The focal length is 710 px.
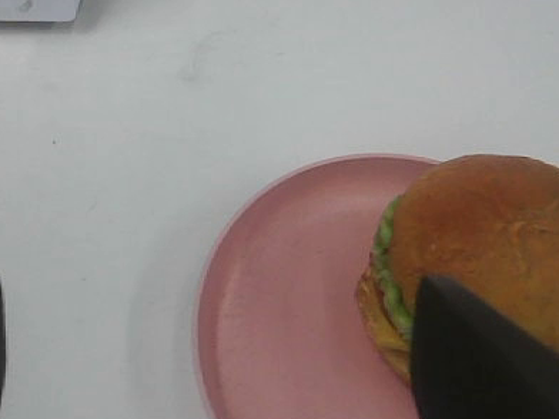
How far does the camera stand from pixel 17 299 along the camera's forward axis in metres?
0.385

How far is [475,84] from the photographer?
0.502 metres

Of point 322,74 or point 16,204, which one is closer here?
point 16,204

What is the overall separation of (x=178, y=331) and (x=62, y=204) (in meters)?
0.111

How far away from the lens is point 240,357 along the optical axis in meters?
0.370

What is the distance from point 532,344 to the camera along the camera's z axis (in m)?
0.099

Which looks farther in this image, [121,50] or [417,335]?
[121,50]

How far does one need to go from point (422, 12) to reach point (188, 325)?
0.311 m

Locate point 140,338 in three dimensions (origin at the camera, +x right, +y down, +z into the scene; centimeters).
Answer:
(-7.3, 6.7, 37.6)

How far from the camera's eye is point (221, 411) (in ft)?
1.136

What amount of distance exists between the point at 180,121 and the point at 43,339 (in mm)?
168

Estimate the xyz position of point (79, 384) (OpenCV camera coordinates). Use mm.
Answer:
(-100, 87, 360)

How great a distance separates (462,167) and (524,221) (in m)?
0.041

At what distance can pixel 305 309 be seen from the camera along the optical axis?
0.388 metres

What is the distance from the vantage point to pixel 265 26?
528 mm

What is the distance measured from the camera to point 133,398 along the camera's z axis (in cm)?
35.8

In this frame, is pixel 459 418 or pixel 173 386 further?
pixel 173 386
